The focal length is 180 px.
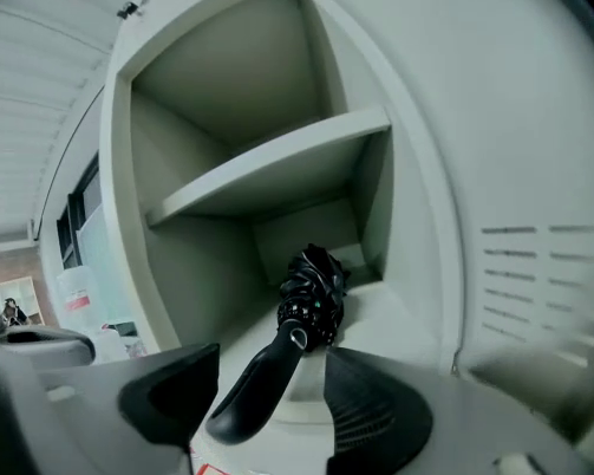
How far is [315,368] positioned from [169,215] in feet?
0.76

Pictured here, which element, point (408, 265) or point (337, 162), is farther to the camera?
point (337, 162)

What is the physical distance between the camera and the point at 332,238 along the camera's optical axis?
48.3 cm

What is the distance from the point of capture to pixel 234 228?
410mm

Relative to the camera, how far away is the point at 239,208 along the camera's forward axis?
13.57 inches

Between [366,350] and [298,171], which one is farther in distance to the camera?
[298,171]

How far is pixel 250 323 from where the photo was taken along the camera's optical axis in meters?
0.28

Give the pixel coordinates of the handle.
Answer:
(256, 382)

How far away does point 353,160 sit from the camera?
25.1cm

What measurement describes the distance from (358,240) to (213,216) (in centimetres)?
36.1

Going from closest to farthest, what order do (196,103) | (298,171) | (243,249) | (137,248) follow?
(137,248), (298,171), (196,103), (243,249)

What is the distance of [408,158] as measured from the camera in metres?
0.13

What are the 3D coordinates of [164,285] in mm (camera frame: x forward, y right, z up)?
(181, -166, -57)

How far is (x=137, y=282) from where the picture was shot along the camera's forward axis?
0.419 feet

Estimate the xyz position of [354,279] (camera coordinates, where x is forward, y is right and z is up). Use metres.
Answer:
(0.375, 0.127, -0.088)

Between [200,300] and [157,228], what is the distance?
0.12 m

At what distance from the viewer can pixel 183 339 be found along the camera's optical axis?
0.18 metres

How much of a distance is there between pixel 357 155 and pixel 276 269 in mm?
377
